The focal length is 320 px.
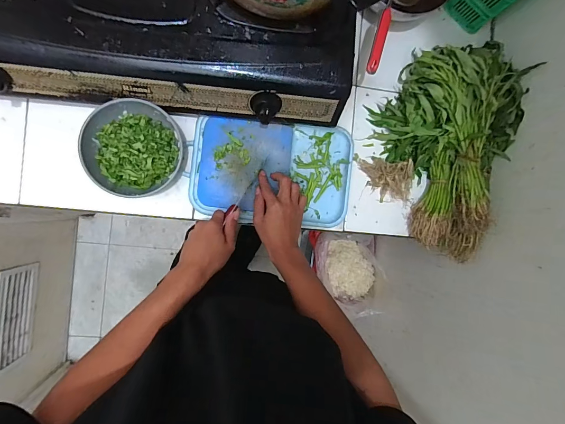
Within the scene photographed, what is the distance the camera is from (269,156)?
1.981ft

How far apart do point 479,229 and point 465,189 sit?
0.254 ft

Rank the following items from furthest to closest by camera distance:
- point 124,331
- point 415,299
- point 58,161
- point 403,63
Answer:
1. point 415,299
2. point 403,63
3. point 58,161
4. point 124,331

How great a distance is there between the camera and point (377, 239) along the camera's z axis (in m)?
1.115

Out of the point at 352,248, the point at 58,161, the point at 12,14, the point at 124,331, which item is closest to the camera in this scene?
the point at 124,331

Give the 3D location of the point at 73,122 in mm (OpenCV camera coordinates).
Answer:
(-380, -163, 579)

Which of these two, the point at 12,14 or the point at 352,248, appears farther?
the point at 352,248

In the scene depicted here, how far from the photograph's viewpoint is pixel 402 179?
0.654 m

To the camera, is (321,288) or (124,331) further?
(321,288)

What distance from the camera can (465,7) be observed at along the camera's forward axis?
0.659 meters

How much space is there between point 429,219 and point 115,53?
23.89 inches

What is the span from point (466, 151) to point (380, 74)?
23.5cm

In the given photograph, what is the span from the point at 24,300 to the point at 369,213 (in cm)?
108.2

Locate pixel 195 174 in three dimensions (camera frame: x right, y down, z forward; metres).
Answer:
(-0.161, -0.069, 0.594)

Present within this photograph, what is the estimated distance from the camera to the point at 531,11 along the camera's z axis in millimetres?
576

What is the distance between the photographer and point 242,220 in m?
0.607

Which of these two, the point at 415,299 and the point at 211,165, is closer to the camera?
the point at 211,165

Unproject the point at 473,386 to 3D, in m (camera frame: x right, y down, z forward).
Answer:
(0.407, 0.373, 0.682)

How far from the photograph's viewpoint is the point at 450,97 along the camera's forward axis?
0.581m

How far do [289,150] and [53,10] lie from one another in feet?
1.360

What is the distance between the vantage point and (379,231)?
0.672 meters

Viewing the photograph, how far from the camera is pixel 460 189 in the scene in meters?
0.604

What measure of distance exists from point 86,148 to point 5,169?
17.2cm
